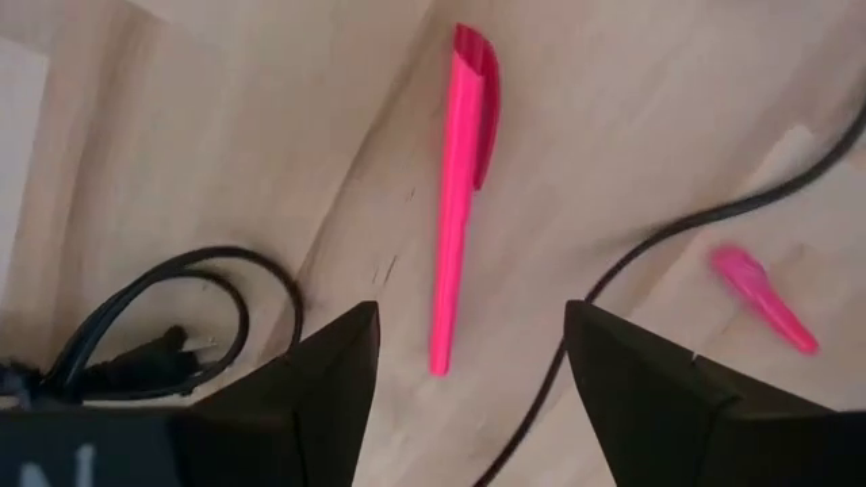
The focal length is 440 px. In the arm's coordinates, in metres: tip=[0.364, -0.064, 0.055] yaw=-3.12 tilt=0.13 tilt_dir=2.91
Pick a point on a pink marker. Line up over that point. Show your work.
Pink marker: at (460, 190)
Where the gripper would land: (443, 239)
Gap right in the image ~ 0.005 m
Gap up in the image ~ 0.020 m
Image right, in the arm's axes = (cos(yaw), sin(yaw)) = (cos(-3.12), sin(-3.12)) = (-1.000, -0.022)
Image up, in the arm's axes = (-sin(yaw), cos(yaw)) = (0.022, -1.000)
Move = gap right * image right + gap up * image up = 0.005 * (-1.000, -0.022) + 0.020 * (0.022, -1.000) = (-0.005, -0.020) m
Goal = tip + move = (0.364, -0.064) + (-0.005, -0.020) = (0.359, -0.084) m
Distance to move = sqrt((-0.005)**2 + (-0.020)**2) = 0.021 m
Lined up before moving (within 0.02 m)? 0.021 >= 0.02, so no
